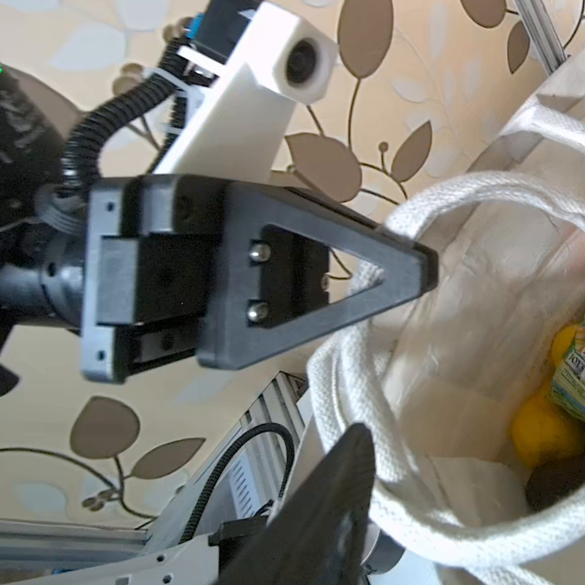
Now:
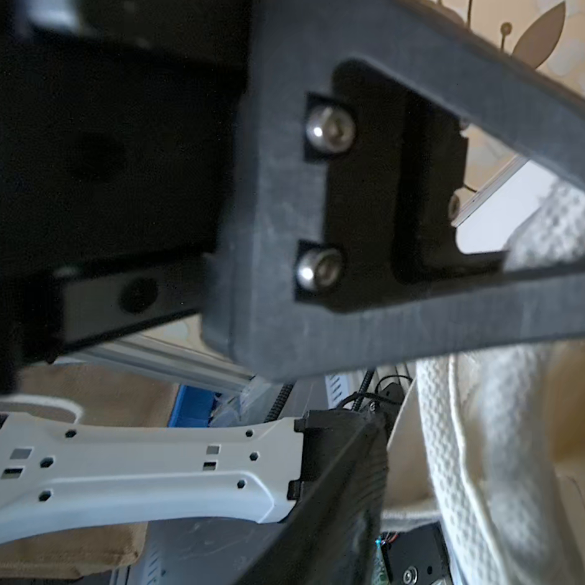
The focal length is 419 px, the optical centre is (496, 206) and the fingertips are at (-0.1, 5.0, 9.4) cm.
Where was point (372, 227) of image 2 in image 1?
[281, 292]
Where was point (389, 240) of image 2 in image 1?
[290, 298]
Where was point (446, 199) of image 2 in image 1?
[319, 279]
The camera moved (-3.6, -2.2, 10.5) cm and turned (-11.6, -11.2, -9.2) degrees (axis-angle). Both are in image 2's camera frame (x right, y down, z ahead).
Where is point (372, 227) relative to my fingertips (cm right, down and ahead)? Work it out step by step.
Match in image 1: (281, 292)
Lens distortion: small, but non-square pixels can throw off triangulation
Depth by eye ~ 7.9 cm
Right of the camera = (x - centre x) * depth / focal length = (372 - 496) * 7.9 / 419 = -2.3 cm
Down from the camera = (y - centre y) * depth / focal length = (227 - 206) * 7.9 / 419 = 0.4 cm
From the fingertips = (right, down, depth) - fingertips = (-2.3, 0.4, 7.9) - (-0.1, 5.0, 9.4) = (-2.2, -4.6, -1.5) cm
Would the fingertips close on that exact spot? no
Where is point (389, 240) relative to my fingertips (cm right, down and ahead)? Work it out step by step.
Match in image 1: (290, 298)
Lens distortion: small, but non-square pixels can throw off triangulation
Depth by eye ~ 8.3 cm
Right of the camera = (x - centre x) * depth / focal length = (389 - 496) * 8.3 / 419 = -2.1 cm
Down from the camera = (y - centre y) * depth / focal length = (240 - 206) * 8.3 / 419 = 0.7 cm
From the fingertips = (right, down, depth) - fingertips = (-2.1, 0.7, 8.3) - (-0.1, 5.0, 9.4) = (-2.0, -4.3, -1.1) cm
Would the fingertips close on that exact spot? no
